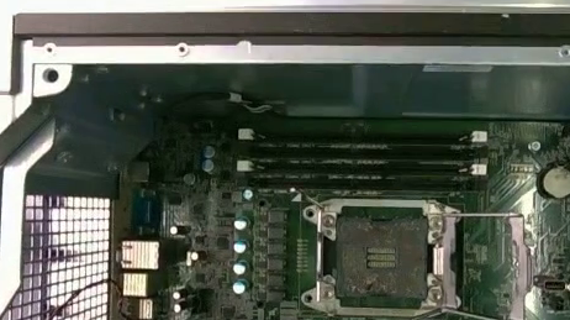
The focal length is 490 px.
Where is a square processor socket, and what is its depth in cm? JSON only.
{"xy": [383, 253], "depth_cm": 32.0}
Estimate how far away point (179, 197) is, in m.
0.328
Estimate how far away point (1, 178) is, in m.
0.195
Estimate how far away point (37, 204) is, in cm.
22.2
